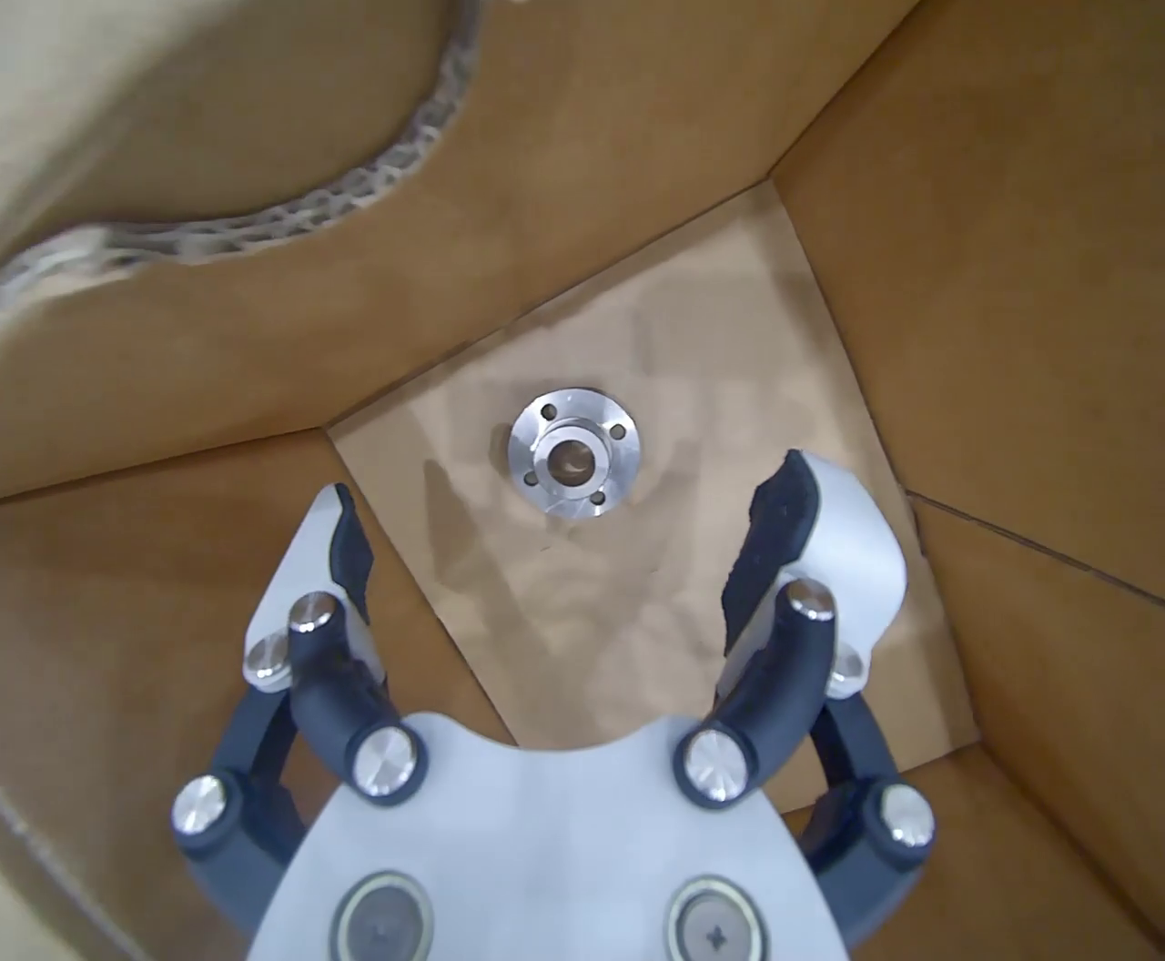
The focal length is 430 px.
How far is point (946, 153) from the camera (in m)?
0.10
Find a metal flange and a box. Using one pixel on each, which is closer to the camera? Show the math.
Metal flange: at (573, 464), depth ~ 18.4 cm
Box: at (1001, 273), depth ~ 9.9 cm
Depths: 9.9 < 18.4
Closer: box
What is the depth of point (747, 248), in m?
0.17
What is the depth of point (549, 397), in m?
0.18
